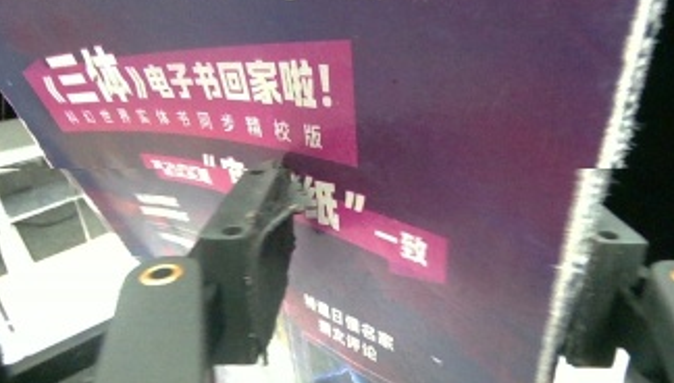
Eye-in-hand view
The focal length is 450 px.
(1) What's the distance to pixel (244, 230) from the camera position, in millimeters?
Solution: 76 mm
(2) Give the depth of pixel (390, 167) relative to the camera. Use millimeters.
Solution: 105 mm
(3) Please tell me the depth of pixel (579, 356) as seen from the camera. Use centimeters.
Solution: 8.5 cm
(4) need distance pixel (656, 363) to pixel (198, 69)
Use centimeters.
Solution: 12.2 cm
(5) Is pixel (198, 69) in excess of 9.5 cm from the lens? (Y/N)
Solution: Y
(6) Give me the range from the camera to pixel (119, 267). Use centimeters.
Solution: 43.2 cm
